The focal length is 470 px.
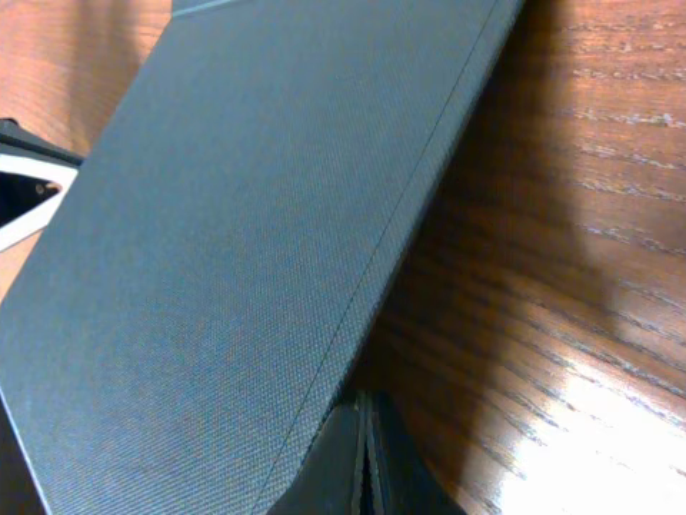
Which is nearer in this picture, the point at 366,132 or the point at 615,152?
the point at 615,152

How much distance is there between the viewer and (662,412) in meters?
0.093

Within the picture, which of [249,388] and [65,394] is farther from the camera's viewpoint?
[65,394]

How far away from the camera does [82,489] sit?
0.420ft

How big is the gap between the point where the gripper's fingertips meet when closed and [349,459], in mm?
31

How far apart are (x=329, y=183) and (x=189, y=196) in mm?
59

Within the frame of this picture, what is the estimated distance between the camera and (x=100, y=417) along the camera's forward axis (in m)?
0.136

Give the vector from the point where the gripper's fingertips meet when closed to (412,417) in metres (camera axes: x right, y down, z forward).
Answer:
(0.017, 0.015, 0.047)

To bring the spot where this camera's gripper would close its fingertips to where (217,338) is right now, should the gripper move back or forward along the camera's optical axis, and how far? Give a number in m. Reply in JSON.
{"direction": "forward", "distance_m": 0.027}

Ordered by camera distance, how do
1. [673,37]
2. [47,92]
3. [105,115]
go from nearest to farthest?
[673,37] → [105,115] → [47,92]

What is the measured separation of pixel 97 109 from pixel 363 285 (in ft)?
1.040

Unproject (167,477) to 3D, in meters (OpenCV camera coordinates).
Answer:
(-0.042, 0.053, 0.113)

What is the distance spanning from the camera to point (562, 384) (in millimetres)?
108

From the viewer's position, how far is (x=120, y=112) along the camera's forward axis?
21.9cm

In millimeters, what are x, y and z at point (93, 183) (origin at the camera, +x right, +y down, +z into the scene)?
(-107, -32, 204)

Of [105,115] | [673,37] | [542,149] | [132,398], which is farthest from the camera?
[105,115]

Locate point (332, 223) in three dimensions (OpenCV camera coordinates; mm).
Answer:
(-2, -8, 115)

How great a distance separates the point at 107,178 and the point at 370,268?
0.473 feet

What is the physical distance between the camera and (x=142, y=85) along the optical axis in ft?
0.713

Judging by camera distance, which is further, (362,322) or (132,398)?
(132,398)

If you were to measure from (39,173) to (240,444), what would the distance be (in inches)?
8.36

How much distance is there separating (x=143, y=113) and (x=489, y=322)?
16.9 centimetres

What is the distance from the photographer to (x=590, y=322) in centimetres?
10.3

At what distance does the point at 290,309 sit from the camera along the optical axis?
11.2 centimetres

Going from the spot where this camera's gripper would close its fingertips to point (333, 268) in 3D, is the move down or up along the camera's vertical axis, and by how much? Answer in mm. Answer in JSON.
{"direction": "up", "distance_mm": 32}

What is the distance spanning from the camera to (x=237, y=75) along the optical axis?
0.168m

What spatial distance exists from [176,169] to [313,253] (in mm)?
80
